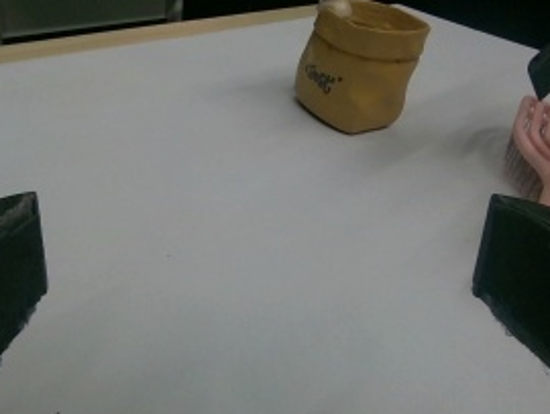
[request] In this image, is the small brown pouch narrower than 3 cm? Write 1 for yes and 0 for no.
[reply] 0
